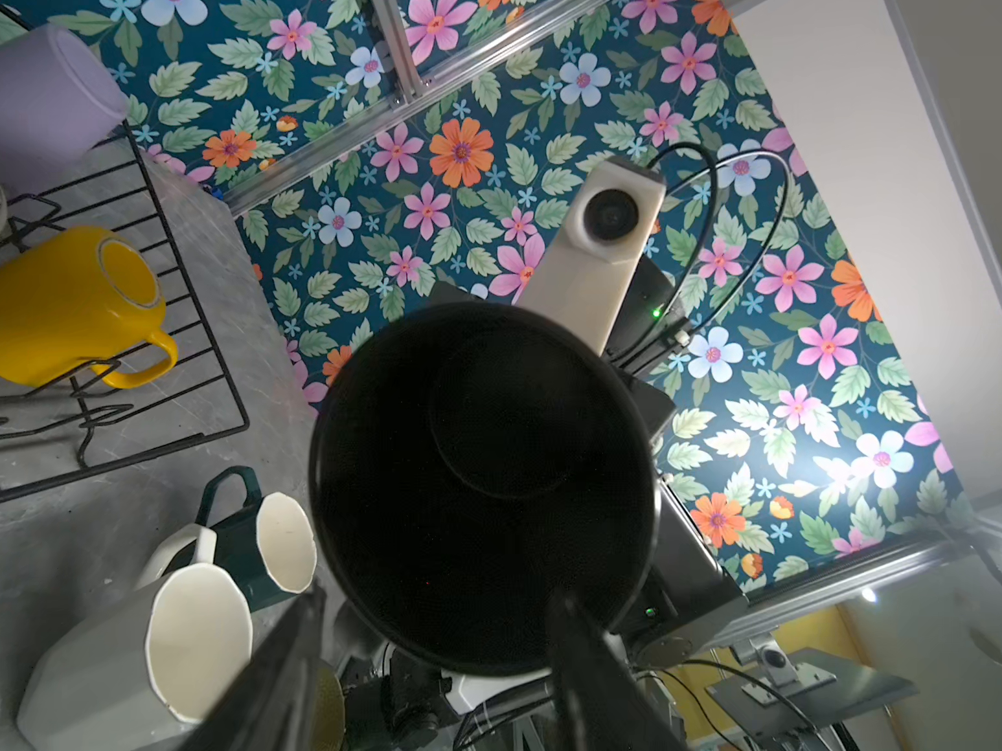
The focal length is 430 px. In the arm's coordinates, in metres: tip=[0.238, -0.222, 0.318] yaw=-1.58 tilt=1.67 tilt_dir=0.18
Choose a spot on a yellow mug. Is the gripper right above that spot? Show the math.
Yellow mug: pixel (55, 312)
Spot straight below the gripper: left of the image
Error right in the image ≈ -0.146 m (measured parallel to the ground, though from here the point appears right of the landing spot)
Error up in the image ≈ 0.208 m
Image right, in the arm's axes = (cos(yaw), sin(yaw)) = (cos(-1.58), sin(-1.58)) = (-0.009, -1.000)
Image up, in the arm's axes = (-sin(yaw), cos(yaw)) = (1.000, -0.009)
Move = error right × image right + error up × image up = -0.146 × (-0.009, -1.000) + 0.208 × (1.000, -0.009) = (0.209, 0.144) m
Goal = tip + move = (0.238, -0.222) + (0.209, 0.144) = (0.447, -0.078) m
Length of the move = √(0.209² + 0.144²) = 0.254 m
Lined up (within 0.02 m)? 0.254 ≥ 0.02, so no
